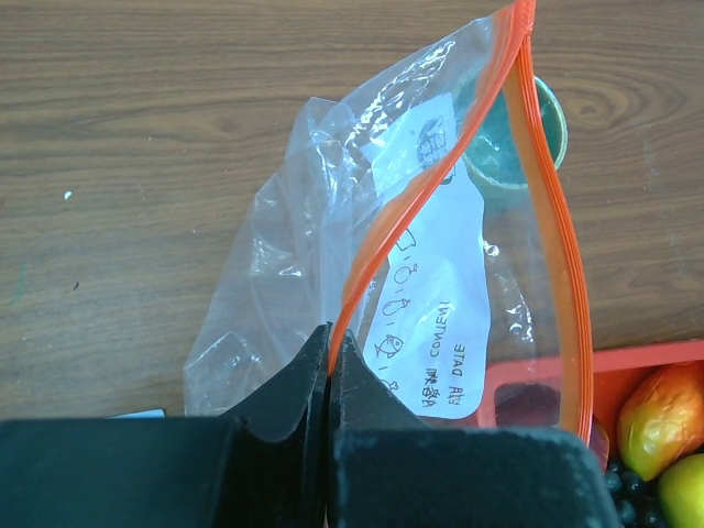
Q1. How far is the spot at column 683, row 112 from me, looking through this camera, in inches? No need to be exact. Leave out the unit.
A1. 18

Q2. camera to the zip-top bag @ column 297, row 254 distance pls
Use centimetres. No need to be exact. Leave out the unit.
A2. 32

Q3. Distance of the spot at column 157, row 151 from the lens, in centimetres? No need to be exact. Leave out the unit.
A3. 32

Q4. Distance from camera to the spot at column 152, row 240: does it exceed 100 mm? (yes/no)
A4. yes

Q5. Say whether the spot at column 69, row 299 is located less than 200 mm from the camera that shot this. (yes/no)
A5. no

